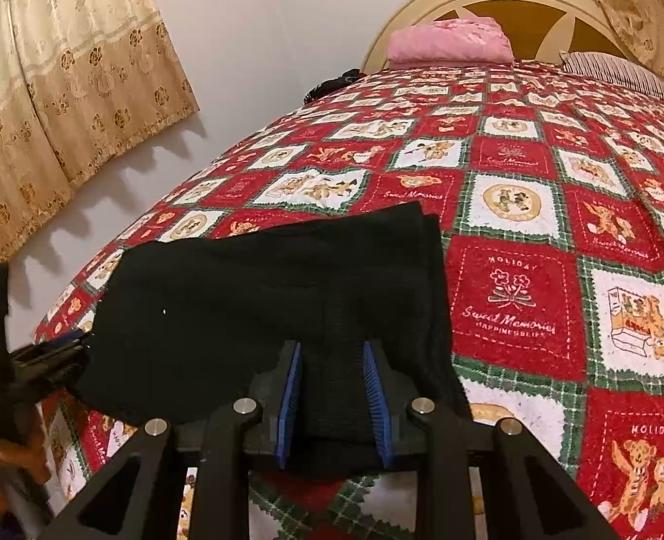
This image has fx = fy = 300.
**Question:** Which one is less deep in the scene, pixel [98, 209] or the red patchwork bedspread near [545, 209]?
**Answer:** The red patchwork bedspread near [545, 209] is closer.

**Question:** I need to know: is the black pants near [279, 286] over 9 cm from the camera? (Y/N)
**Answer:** Y

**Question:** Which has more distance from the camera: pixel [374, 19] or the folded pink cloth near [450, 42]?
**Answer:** Pixel [374, 19] is further away.

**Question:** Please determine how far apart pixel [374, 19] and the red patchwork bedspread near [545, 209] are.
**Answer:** Best guess: 177.9 cm.

